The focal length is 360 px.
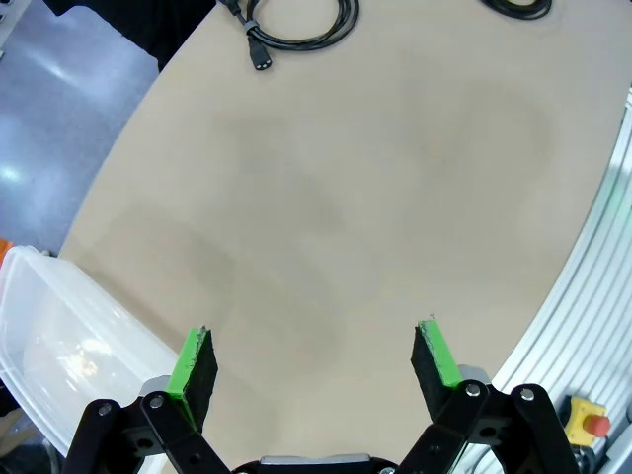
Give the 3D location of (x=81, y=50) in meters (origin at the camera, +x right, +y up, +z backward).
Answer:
(-1.371, 1.131, -1.562)

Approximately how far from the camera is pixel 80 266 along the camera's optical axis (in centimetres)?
45.8

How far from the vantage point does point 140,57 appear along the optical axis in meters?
1.480

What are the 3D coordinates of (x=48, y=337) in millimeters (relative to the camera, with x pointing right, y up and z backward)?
(-428, -151, -449)

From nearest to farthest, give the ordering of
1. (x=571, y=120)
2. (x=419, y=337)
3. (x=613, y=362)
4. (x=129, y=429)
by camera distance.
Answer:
(x=129, y=429) < (x=419, y=337) < (x=571, y=120) < (x=613, y=362)

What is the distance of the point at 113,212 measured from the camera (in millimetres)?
452

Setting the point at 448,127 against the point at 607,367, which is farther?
the point at 607,367

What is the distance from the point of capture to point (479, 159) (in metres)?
0.388

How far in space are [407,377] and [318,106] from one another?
1.123 feet

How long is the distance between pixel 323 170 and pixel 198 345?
1.048 feet

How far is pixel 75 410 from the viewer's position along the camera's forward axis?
0.409m

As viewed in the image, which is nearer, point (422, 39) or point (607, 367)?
point (422, 39)

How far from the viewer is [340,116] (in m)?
0.413

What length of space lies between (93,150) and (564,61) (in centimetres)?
184.6

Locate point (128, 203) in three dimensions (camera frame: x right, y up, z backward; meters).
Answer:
(-0.257, 0.055, -0.448)

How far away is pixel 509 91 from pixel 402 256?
25.9 cm

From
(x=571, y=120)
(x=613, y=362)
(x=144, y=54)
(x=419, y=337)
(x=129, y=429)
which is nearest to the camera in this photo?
(x=129, y=429)

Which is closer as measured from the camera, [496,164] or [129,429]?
[129,429]

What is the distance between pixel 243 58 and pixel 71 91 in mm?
1794

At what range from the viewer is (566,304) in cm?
49.6

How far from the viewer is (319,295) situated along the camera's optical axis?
0.407 meters

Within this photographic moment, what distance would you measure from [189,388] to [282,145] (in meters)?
0.358

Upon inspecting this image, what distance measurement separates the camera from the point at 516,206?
37.9cm
